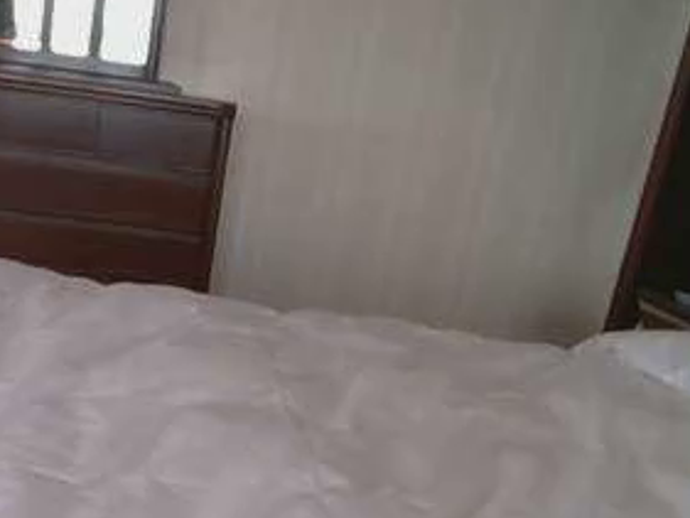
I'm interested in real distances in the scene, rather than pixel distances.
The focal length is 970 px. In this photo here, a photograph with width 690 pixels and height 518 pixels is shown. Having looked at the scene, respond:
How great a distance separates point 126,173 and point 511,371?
1809mm

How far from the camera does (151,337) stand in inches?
47.39

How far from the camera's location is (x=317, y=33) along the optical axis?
3.468 metres

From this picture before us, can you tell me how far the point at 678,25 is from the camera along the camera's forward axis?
3.741 m

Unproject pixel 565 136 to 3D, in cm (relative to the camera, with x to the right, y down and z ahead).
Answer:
(76.7, -42.2, 373.6)

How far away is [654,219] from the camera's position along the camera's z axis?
3725mm

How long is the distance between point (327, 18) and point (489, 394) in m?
2.421

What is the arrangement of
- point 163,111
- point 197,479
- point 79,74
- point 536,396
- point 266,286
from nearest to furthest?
point 197,479
point 536,396
point 163,111
point 79,74
point 266,286

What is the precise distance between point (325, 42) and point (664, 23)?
1185 millimetres

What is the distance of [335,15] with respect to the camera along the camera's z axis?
347.0cm

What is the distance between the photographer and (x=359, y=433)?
3.322 feet

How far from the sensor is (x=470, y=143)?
12.017ft

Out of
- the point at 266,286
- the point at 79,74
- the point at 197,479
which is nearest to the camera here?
the point at 197,479

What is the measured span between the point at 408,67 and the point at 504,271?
0.832 m

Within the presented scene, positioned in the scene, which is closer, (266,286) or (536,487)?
(536,487)

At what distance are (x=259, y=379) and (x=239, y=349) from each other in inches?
4.46

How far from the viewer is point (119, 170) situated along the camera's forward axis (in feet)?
9.599

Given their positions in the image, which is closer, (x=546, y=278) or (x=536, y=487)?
(x=536, y=487)

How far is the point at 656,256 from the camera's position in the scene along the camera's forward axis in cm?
374.0

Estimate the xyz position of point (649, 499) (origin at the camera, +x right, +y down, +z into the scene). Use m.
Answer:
(0.293, 0.236, 0.982)

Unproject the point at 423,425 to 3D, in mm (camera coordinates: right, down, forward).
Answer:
(84, 183, 1073)

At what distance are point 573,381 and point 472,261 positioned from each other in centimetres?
234.0

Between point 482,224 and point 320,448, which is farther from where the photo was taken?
point 482,224
